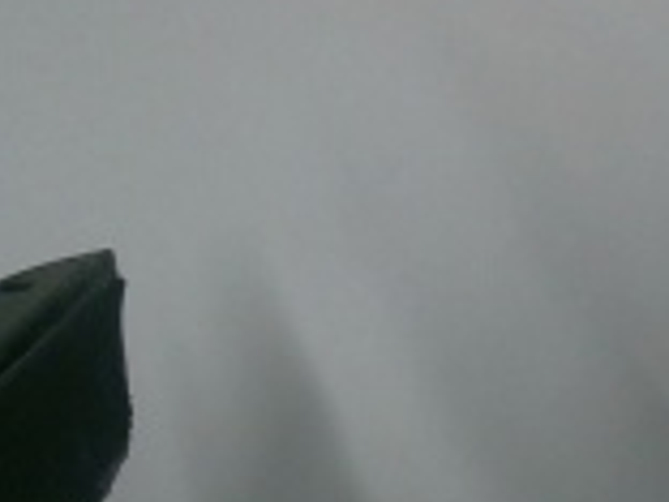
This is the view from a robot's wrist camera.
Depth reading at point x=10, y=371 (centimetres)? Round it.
7 centimeters
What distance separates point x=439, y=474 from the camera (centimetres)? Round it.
13 centimeters
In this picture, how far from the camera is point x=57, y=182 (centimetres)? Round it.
16 centimeters
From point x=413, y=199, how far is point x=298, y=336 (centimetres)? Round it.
3 centimeters
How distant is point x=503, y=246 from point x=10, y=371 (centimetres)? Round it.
9 centimeters
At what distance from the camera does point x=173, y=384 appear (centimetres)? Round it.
14 centimeters
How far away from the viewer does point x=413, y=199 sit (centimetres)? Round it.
15 centimeters
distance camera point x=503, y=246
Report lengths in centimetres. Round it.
14 centimeters
